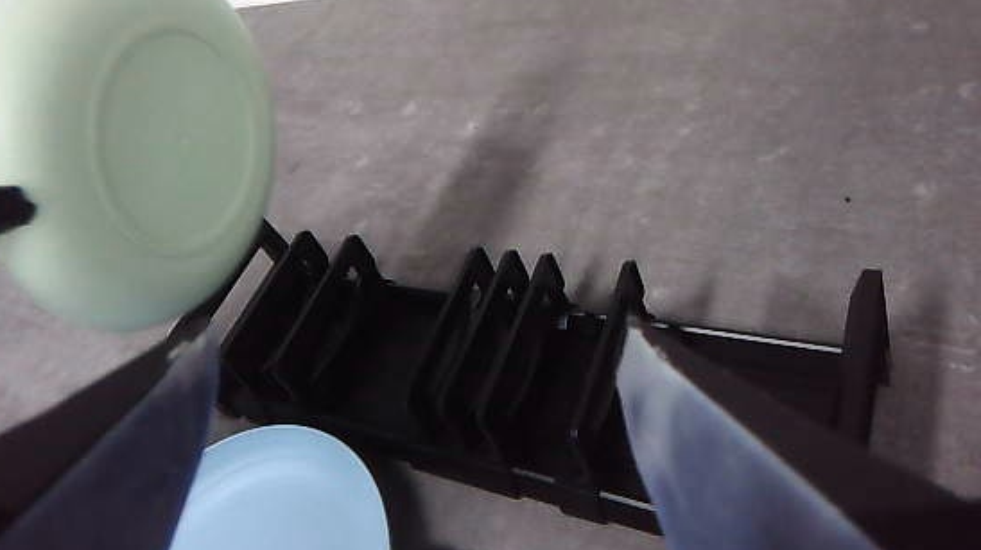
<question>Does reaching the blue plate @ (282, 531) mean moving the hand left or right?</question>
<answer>Left.</answer>
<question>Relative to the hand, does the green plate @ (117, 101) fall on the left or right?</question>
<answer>Left.</answer>
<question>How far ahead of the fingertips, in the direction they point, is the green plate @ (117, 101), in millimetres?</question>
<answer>242 millimetres.</answer>
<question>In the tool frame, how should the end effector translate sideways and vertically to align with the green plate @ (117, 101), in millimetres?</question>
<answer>137 millimetres left, 26 millimetres down.</answer>
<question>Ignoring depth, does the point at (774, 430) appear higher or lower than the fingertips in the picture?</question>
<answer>Lower.</answer>
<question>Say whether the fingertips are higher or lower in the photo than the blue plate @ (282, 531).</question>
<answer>Higher.</answer>
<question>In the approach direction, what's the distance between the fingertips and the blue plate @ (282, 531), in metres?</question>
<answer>0.264 metres.</answer>
